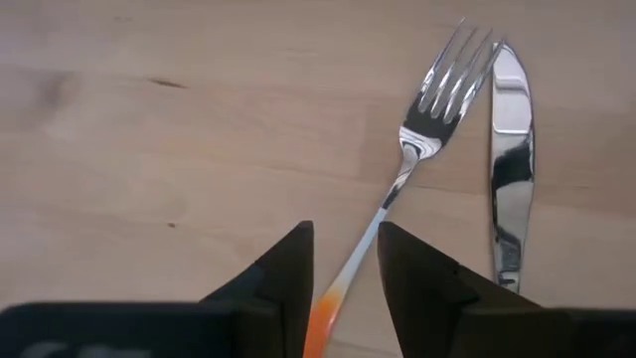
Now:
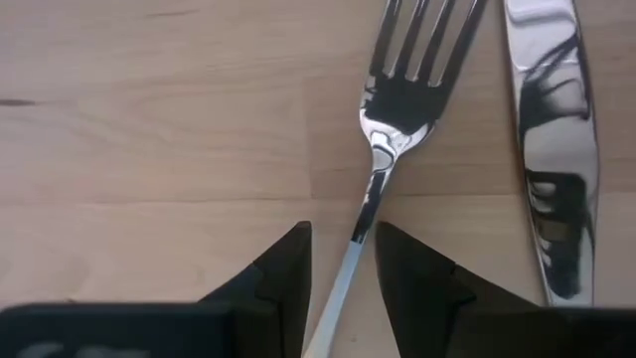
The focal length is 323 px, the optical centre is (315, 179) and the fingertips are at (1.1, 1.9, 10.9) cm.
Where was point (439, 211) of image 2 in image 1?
[439, 199]
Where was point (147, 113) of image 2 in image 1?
[258, 106]
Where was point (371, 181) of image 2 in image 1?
[397, 174]
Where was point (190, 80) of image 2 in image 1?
[293, 91]
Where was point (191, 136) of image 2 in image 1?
[283, 126]
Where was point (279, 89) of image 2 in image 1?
[349, 108]
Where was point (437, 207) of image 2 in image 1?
[438, 197]
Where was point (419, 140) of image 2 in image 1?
[433, 154]
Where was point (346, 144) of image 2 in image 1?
[385, 149]
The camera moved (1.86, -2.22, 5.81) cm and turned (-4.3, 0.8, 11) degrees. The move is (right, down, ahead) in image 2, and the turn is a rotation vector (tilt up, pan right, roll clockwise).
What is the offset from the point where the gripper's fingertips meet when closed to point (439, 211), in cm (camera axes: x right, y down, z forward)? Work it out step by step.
Match in image 1: (439, 199)
Lens distortion: small
With the camera's turn undone = (439, 199) rotated by (4.3, -0.8, -11) degrees = (433, 151)
Disparity in y = 151 - 211 = -60 px
Pixels from centre = 151 - 179 = -28 px
Depth = (focal length · move down - pixels from centre · move ahead) / disparity = (323 · (-2.22) - (-28) · 5.81) / (-60) = (-717.06 - (-162.68)) / (-60) = -554.38 / (-60) = 9.2 cm
Right of the camera = (x - centre x) · depth / focal length = (439 - 315) · 9.2 / 323 = 3.5 cm
Down from the camera = (y - centre y) · depth / focal length = (211 - 179) · 9.2 / 323 = 0.9 cm
From the fingertips = (right, down, depth) - fingertips = (3.5, 0.9, 9.2) - (1.1, 1.9, 10.9) = (2.4, -1.0, -1.7) cm
Between the fingers? maybe
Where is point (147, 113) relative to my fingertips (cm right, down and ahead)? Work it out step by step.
Match in image 1: (258, 106)
Lens distortion: small
With the camera's turn undone = (258, 106) rotated by (4.3, -0.8, -11) degrees = (237, 93)
Disparity in x = 237 - 147 = 90 px
Pixels from centre = 237 - 315 = -78 px
Depth = (focal length · move right - pixels from centre · move ahead) / disparity = (323 · 1.86 - (-78) · 5.81) / 90 = (600.78 - (-453.18)) / 90 = 1053.96 / 90 = 11.7 cm
Right of the camera = (x - centre x) · depth / focal length = (147 - 315) · 11.7 / 323 = -6.1 cm
Down from the camera = (y - centre y) · depth / focal length = (113 - 179) · 11.7 / 323 = -2.4 cm
From the fingertips = (right, down, depth) - fingertips = (-6.1, -2.4, 11.7) - (1.1, 1.9, 10.9) = (-7.2, -4.3, 0.8) cm
Between the fingers? no
